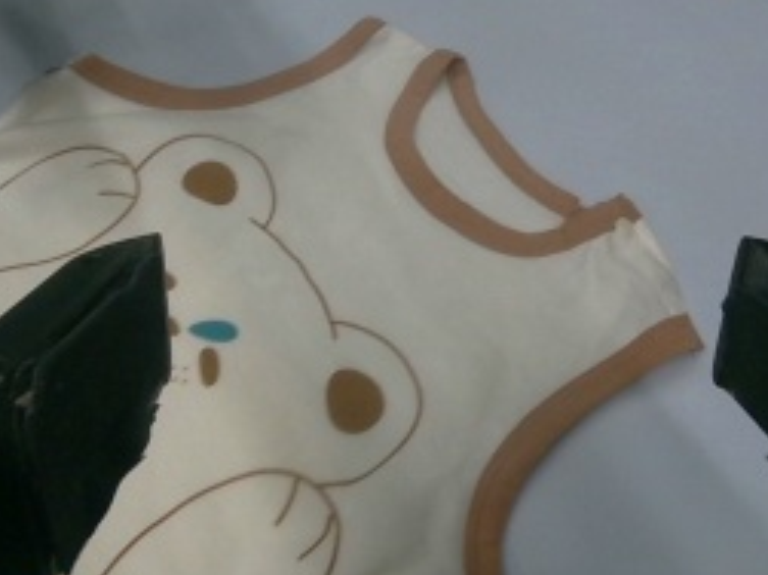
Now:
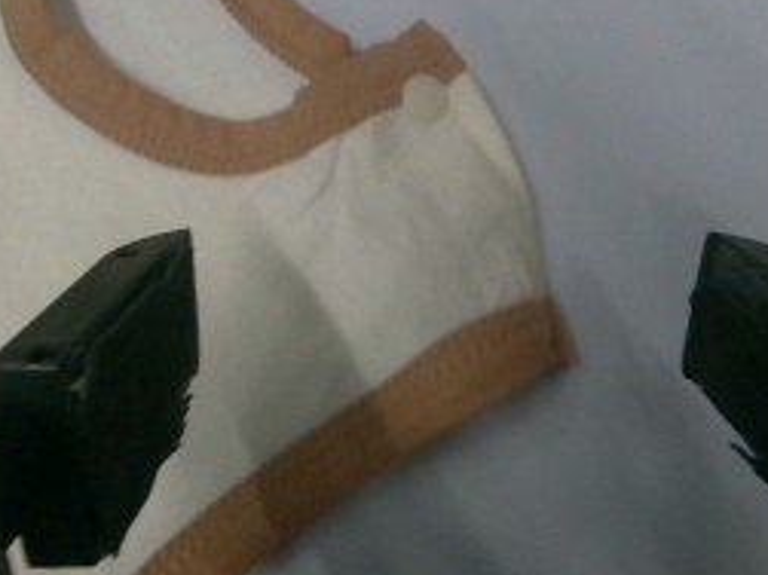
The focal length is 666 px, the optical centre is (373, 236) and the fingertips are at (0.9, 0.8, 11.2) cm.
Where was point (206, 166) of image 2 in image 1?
[518, 252]
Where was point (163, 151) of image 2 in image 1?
[493, 243]
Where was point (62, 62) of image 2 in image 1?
[439, 198]
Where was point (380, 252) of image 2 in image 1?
[614, 292]
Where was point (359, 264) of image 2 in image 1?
[603, 297]
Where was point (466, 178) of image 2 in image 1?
[649, 264]
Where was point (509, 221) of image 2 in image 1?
[671, 281]
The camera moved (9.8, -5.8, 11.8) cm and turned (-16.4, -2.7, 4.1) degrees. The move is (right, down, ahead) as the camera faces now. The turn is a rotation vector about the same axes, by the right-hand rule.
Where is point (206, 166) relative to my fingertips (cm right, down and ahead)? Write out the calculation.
Match in image 1: (518, 252)
Lens distortion: small
With the camera's turn undone = (518, 252) rotated by (16.4, 2.7, -4.1) degrees = (551, 44)
Shift in x = 551 − 206 = 345 px
Pixels from centre = 551 − 373 = 178 px
Depth = (focal length × move right − pixels from centre × move ahead) / shift = (666 × 9.8 − 178 × 11.8) / 345 = (6526.8 − 2100.4) / 345 = 4426.4 / 345 = 12.8 cm
Right of the camera = (x − centre x) × depth / focal length = (206 − 373) × 12.8 / 666 = -3.2 cm
Down from the camera = (y − centre y) × depth / focal length = (166 − 236) × 12.8 / 666 = -1.3 cm
Offset = (right, down, depth) − fingertips = (-3.2, -1.3, 12.8) − (0.9, 0.8, 11.2) = (-4.1, -2.1, 1.6) cm
Would closing now pinch that exact spot? no
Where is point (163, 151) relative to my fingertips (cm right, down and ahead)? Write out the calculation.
Match in image 1: (493, 243)
Lens distortion: small
With the camera's turn undone = (493, 243) rotated by (16.4, 2.7, -4.1) degrees = (525, 36)
Shift in x = 525 − 163 = 362 px
Pixels from centre = 525 − 373 = 152 px
Depth = (focal length × move right − pixels from centre × move ahead) / shift = (666 × 9.8 − 152 × 11.8) / 362 = (6526.8 − 1793.6) / 362 = 4733.2 / 362 = 13.1 cm
Right of the camera = (x − centre x) × depth / focal length = (163 − 373) × 13.1 / 666 = -4.1 cm
Down from the camera = (y − centre y) × depth / focal length = (151 − 236) × 13.1 / 666 = -1.7 cm
Offset = (right, down, depth) − fingertips = (-4.1, -1.7, 13.1) − (0.9, 0.8, 11.2) = (-5.0, -2.5, 1.9) cm
Would closing now pinch that exact spot? no
